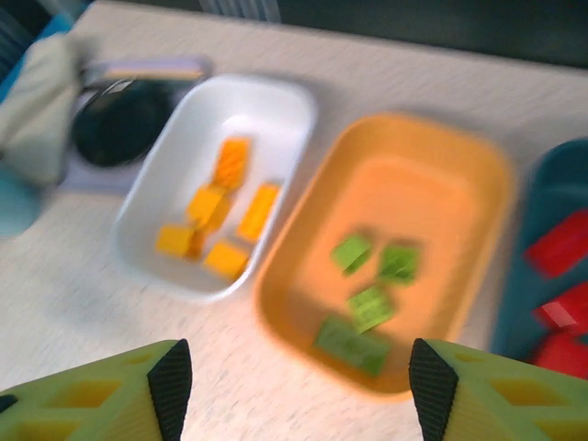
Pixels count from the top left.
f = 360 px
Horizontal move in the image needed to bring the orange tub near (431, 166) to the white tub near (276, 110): left.
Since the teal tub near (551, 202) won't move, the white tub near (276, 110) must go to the right in the image to meet it.
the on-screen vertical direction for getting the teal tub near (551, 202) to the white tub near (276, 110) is up
